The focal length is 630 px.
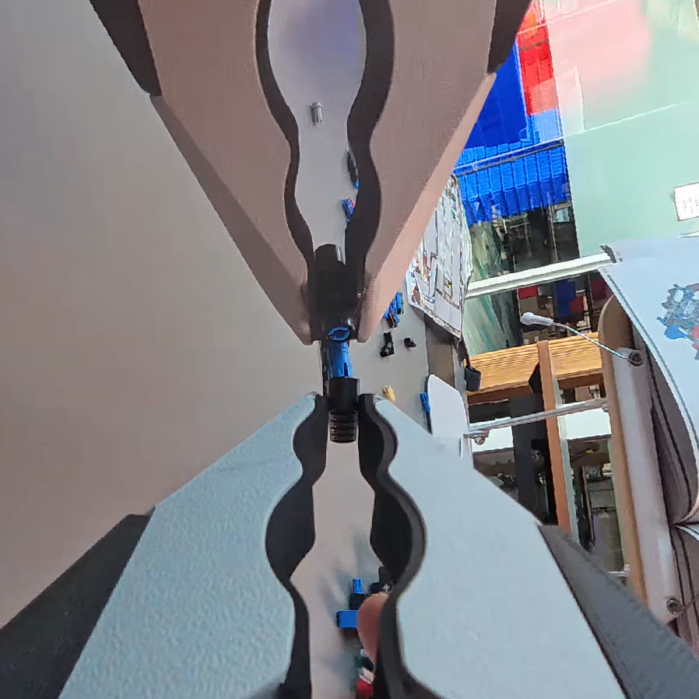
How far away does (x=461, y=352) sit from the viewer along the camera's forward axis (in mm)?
715

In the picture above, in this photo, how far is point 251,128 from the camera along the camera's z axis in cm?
12.6

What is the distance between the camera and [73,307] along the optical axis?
169 millimetres

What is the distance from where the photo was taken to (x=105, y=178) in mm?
196

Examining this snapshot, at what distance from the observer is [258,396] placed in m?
0.253

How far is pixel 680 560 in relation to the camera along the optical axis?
1.464 ft

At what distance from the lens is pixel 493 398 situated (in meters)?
2.820

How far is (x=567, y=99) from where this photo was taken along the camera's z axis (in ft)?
16.500
